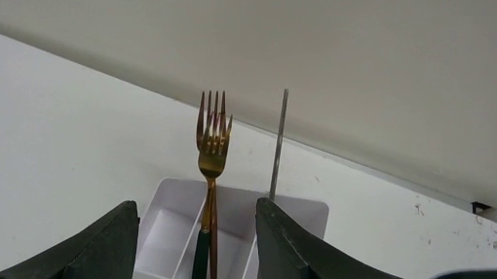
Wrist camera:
Query: To set a sponge in the opposite half of the image from the part of the white container at column 171, row 221, should the robot put it in the left or right half?
Result: right
Query: Should a centred tool travel away from or towards the left side of the frame to grab the white container at column 171, row 221?
Result: towards
